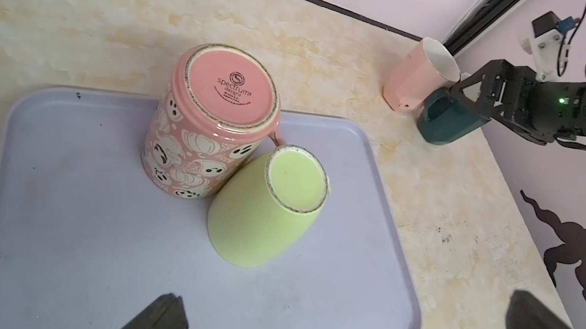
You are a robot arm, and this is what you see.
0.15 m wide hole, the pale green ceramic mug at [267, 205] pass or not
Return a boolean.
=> true
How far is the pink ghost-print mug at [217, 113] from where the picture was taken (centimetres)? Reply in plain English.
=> The camera is separated from the pink ghost-print mug at [217, 113] by 24.2 cm.
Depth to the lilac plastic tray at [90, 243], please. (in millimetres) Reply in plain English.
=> In camera coordinates, the lilac plastic tray at [90, 243] has a depth of 256 mm.
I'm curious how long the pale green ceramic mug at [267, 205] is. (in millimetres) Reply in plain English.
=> End to end, the pale green ceramic mug at [267, 205] spans about 118 mm.
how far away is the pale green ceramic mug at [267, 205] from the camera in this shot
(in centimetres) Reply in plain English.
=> The estimated depth of the pale green ceramic mug at [267, 205] from the camera is 25.4 cm.
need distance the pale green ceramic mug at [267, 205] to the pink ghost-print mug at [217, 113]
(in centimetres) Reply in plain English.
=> Taking depth into account, the pale green ceramic mug at [267, 205] and the pink ghost-print mug at [217, 113] are 7.4 cm apart.
